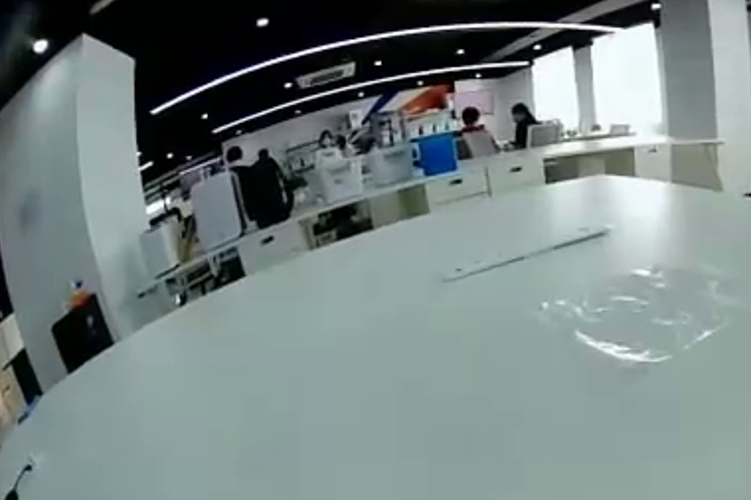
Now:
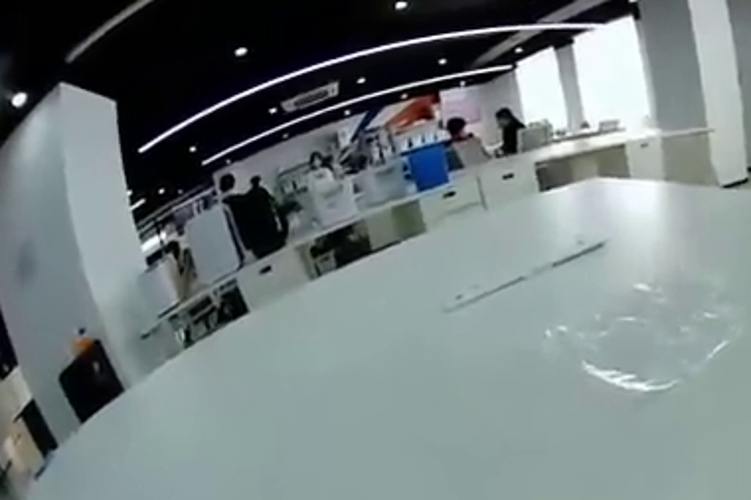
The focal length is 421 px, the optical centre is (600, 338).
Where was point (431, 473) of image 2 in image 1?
[414, 428]
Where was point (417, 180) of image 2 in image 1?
[425, 166]
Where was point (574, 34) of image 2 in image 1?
[593, 36]
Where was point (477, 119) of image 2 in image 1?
[490, 112]
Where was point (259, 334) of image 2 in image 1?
[256, 298]
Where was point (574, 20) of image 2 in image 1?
[595, 22]
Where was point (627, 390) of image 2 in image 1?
[620, 360]
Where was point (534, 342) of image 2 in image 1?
[530, 315]
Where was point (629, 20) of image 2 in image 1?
[649, 27]
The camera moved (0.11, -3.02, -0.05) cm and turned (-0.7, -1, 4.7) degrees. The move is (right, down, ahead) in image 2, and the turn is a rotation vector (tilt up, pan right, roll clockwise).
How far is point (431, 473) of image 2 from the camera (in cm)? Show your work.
Same point in image 1: (414, 428)
Lens distortion: too large to triangulate
Estimated depth: about 30.9 cm
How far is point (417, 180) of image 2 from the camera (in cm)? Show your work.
Same point in image 1: (425, 166)
Lens distortion: too large to triangulate
Estimated depth: about 218.4 cm
